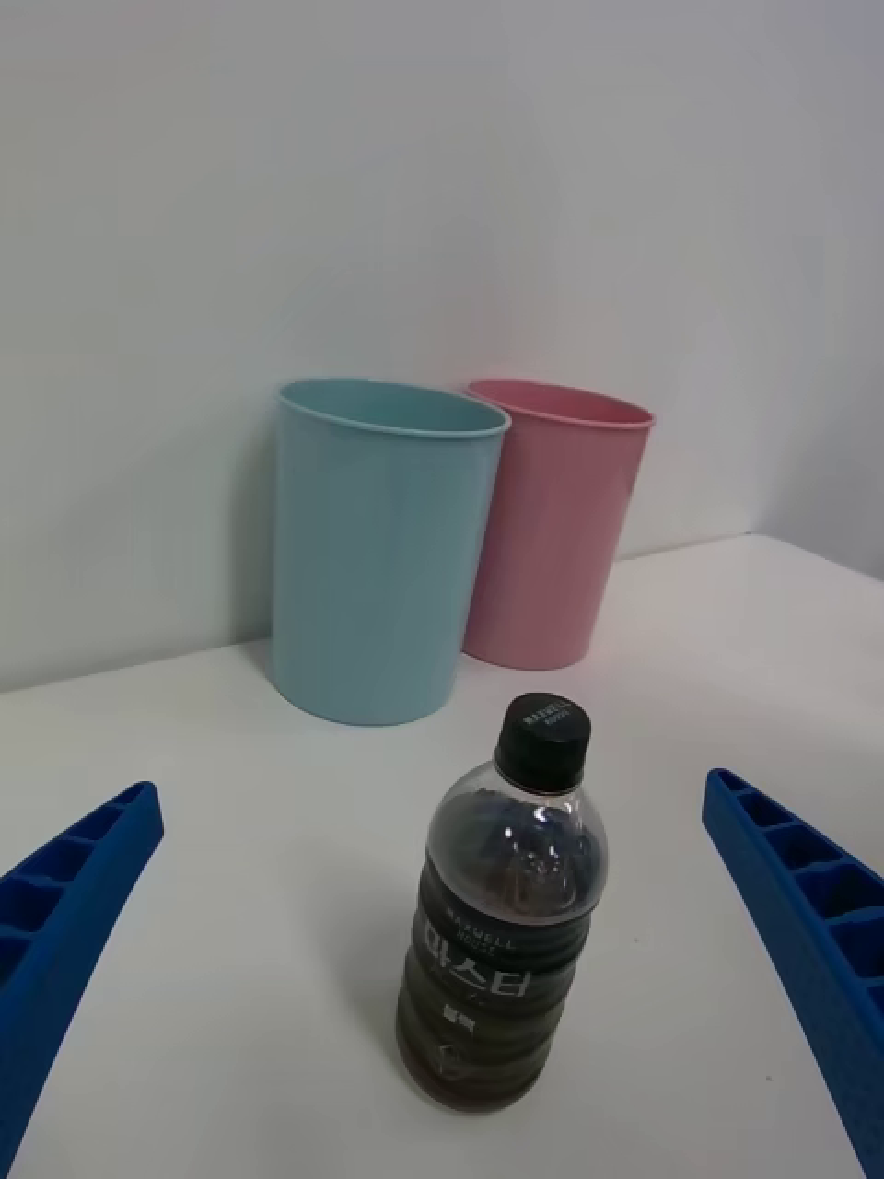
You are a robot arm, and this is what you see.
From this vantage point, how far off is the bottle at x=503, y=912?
Looks like 25.0 cm.
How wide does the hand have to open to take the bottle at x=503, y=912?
About 6.6 cm across.
